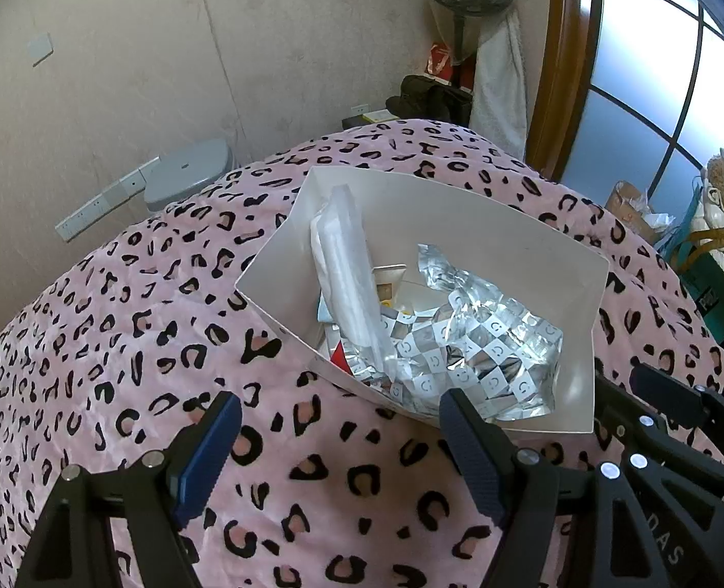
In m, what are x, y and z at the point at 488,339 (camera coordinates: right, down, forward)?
(0.062, 0.021, 0.144)

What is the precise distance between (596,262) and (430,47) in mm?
1427

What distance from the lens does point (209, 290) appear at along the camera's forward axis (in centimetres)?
36.0

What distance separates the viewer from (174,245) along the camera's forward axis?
41.3cm

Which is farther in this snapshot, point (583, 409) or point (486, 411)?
point (486, 411)

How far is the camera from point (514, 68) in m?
0.860

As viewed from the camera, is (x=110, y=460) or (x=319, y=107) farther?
(x=319, y=107)

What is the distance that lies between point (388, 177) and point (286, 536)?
0.941 feet

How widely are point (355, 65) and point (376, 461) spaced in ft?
4.250

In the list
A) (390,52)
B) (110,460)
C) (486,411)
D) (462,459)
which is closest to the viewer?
(462,459)

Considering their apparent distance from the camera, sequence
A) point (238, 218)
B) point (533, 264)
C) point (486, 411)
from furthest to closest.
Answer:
point (238, 218)
point (533, 264)
point (486, 411)

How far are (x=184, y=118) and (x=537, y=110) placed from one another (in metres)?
1.318

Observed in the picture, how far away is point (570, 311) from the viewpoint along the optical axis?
6.49 inches

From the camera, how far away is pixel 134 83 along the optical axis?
0.633 meters

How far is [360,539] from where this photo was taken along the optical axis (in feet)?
0.653

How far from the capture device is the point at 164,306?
1.117 ft

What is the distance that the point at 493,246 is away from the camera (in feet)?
0.628

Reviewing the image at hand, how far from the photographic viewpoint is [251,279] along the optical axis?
165 mm

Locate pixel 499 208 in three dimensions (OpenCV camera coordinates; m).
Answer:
(0.081, -0.050, 0.168)

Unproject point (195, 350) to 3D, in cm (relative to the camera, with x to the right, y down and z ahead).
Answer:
(-17.9, 6.0, 30.3)

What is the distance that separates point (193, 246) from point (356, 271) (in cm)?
35.9

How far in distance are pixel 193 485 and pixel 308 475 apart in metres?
0.192

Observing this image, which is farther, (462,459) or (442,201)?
(442,201)
